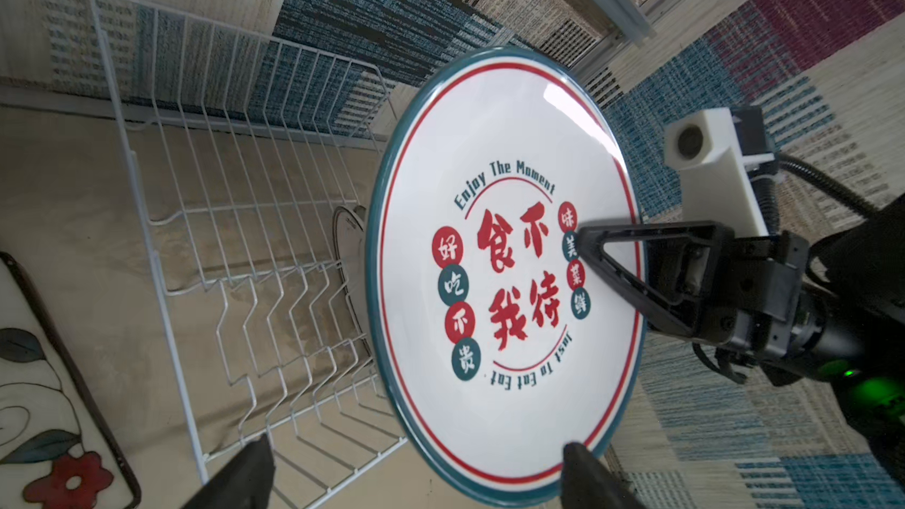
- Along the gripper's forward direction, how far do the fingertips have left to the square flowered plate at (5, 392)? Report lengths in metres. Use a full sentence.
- Along the gripper's pointing direction, the square flowered plate lies ahead of the fingertips by 0.117 m.
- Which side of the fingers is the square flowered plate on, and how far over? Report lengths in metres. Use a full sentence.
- In the left-right direction, the square flowered plate is displaced from the claw by 0.281 m left.
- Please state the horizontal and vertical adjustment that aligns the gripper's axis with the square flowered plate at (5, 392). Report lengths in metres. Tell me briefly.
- Move 0.281 m left and 0.097 m down.
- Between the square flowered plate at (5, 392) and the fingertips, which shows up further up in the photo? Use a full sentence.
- The square flowered plate at (5, 392) is further up in the photo.
